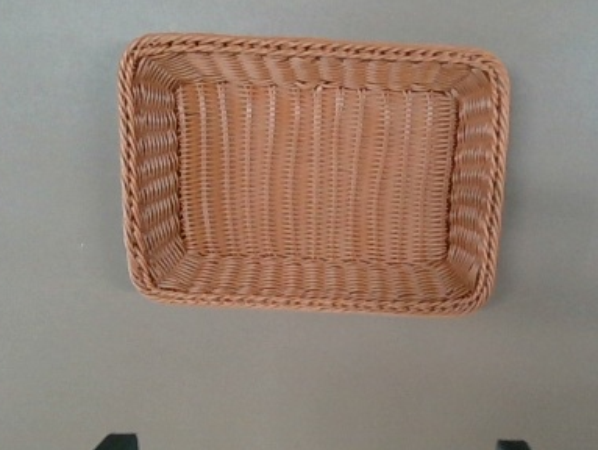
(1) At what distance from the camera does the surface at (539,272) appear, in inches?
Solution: Looks like 24.1 inches.
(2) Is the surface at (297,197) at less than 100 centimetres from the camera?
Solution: yes
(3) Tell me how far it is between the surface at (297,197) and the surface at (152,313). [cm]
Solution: Around 19.9 centimetres.
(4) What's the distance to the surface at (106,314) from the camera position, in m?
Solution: 0.659 metres from the camera.
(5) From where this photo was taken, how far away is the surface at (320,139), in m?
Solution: It's roughly 0.603 metres from the lens.
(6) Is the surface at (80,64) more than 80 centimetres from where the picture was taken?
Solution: no
